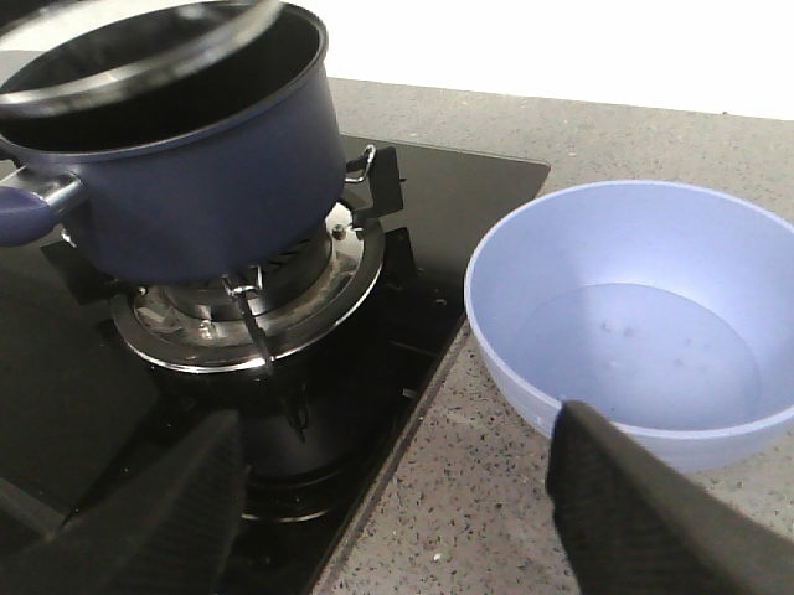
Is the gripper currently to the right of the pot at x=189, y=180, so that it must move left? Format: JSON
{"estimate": true}
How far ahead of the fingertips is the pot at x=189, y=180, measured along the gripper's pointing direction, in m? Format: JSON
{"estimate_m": 0.166}
